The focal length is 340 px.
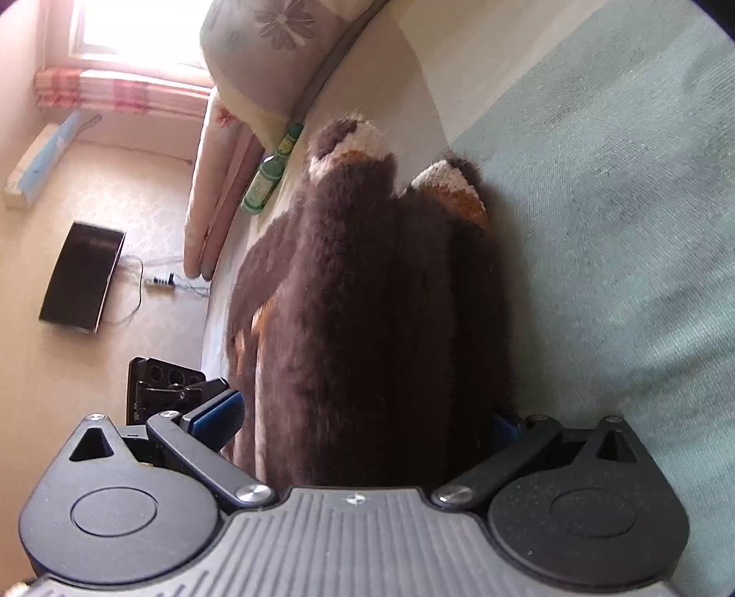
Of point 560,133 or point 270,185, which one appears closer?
point 560,133

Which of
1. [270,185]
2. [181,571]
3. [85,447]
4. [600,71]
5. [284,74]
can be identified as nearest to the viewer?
[181,571]

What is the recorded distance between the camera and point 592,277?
0.103 m

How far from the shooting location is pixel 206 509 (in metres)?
0.050

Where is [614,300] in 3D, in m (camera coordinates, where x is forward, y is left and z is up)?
(0.094, -0.088, 0.004)

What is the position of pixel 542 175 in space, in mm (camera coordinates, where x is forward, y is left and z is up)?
(124, -79, 59)

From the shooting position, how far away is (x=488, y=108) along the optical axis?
153 millimetres

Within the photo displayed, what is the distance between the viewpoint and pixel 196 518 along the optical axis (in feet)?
0.154

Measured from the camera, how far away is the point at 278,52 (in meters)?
0.406

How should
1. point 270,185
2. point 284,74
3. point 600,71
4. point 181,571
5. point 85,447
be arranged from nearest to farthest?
point 181,571, point 85,447, point 600,71, point 284,74, point 270,185

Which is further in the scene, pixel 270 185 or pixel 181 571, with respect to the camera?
pixel 270 185

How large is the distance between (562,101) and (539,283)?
0.086 m

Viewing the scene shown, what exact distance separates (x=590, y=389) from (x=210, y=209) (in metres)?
1.097

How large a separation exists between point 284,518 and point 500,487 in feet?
0.141

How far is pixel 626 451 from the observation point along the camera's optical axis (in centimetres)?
6.3

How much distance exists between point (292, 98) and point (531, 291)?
0.537 metres

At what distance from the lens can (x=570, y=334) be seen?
109 millimetres

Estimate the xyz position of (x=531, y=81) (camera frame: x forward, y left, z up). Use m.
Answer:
(0.125, -0.086, 0.114)

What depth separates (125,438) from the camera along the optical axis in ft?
0.239

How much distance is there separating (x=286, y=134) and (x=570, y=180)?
558 mm

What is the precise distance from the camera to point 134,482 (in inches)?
2.05

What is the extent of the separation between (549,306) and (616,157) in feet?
0.217

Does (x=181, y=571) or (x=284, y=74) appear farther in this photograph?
(x=284, y=74)
